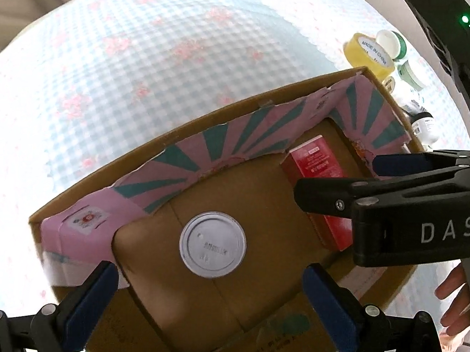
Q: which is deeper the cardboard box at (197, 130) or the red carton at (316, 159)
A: The farther one is the red carton.
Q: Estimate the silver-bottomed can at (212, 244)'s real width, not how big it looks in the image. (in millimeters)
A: Close to 48 millimeters.
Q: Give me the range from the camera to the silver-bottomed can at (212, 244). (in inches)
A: 6.1 inches from the camera.
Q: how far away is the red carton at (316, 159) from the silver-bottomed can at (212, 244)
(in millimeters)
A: Just about 118 millimeters.
